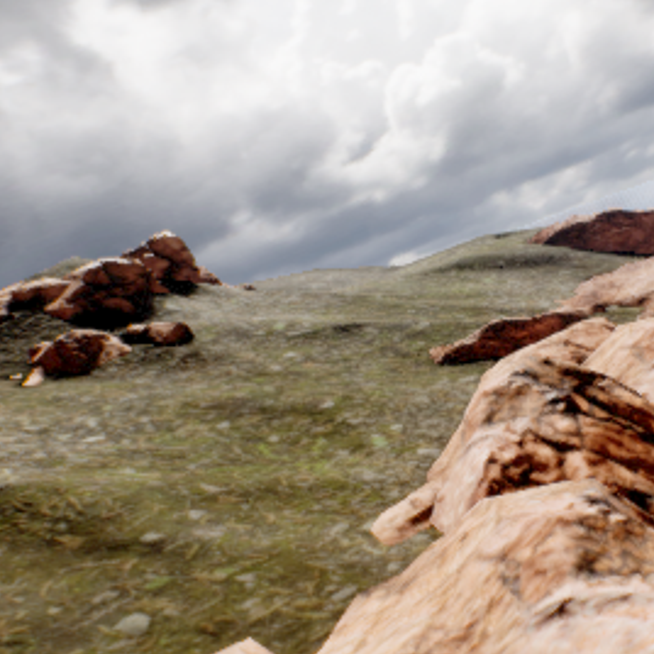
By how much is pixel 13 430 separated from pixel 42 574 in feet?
73.3

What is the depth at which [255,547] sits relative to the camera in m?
36.5

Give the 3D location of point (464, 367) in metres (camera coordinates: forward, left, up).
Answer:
(64.64, -11.86, -3.50)

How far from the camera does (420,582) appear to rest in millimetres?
28115

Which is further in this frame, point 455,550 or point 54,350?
point 54,350

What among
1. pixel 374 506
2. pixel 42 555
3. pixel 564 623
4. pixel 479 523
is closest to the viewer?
pixel 564 623

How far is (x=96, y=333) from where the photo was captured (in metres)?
73.3

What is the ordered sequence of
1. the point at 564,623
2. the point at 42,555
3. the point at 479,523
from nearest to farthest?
the point at 564,623
the point at 479,523
the point at 42,555

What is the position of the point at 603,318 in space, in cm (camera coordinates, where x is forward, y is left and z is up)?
(6903, -2580, 69)

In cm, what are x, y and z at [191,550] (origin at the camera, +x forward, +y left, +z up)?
(3655, 574, -1008)

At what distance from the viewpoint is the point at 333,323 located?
78.2m

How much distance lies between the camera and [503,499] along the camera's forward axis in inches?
1122

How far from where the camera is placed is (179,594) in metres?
33.0

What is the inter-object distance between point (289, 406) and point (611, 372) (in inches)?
906

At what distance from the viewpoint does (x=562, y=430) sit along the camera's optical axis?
119 feet

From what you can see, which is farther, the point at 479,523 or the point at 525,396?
the point at 525,396

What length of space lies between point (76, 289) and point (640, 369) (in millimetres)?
53722

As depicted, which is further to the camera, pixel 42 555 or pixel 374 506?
pixel 374 506

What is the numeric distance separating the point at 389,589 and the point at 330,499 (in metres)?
10.8

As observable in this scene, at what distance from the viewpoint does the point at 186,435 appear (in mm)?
53819

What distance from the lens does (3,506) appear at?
4082 cm

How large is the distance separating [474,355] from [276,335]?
775 inches

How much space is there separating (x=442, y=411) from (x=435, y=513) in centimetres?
1592
